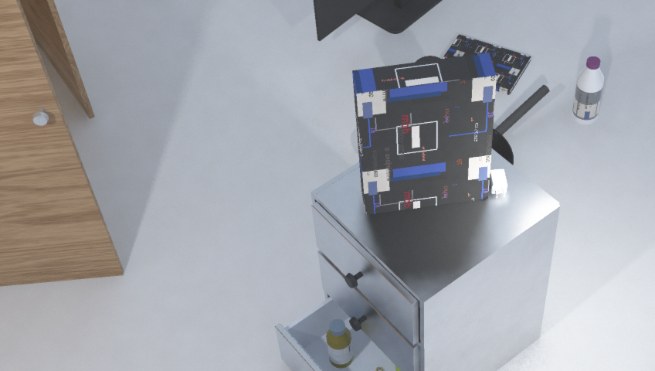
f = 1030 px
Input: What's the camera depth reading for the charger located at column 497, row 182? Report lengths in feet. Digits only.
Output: 5.8
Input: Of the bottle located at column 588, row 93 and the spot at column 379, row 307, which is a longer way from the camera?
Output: bottle located at column 588, row 93
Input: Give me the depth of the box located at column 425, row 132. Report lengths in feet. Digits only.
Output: 5.3
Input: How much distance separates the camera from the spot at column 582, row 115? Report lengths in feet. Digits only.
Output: 7.9
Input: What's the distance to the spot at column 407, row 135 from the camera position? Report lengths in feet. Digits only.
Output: 5.3
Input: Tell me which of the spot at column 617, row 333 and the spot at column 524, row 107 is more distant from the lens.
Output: spot at column 524, row 107
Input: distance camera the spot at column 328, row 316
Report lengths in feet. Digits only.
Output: 6.8
